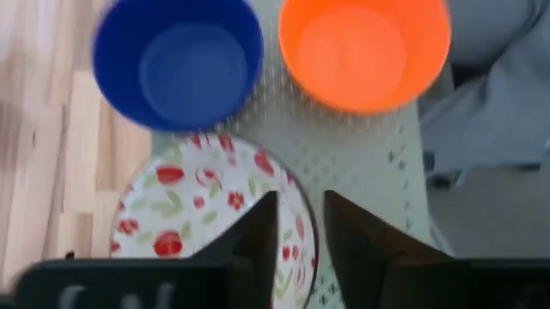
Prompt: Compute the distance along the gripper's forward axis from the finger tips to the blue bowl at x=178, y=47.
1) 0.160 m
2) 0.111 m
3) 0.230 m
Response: 1)

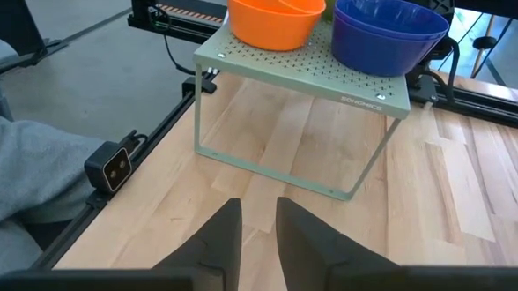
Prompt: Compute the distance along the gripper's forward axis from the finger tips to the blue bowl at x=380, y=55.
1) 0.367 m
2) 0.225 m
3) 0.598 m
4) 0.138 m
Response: 2)

